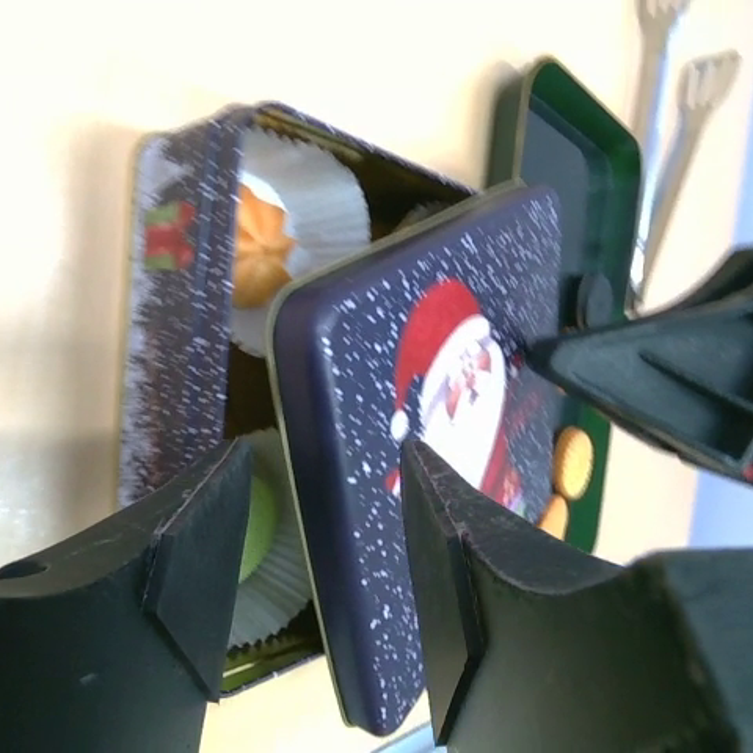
how far ahead along the gripper direction is the orange swirl cookie @ <262, 247>
(in centimetres)
about 6.5 centimetres
how much do we shift the wrist sideways to center the fingers on the orange swirl cookie @ <262, 247>
(in centimetres)
2.0 centimetres to the left
Determine how far the end effector tips are from the lid @ <396, 344>. (in centimetres)
about 4.0 centimetres
Determine whether the white pleated paper cup @ <273, 595> is positioned to the right of the gripper in the frame. Answer yes or no.
no
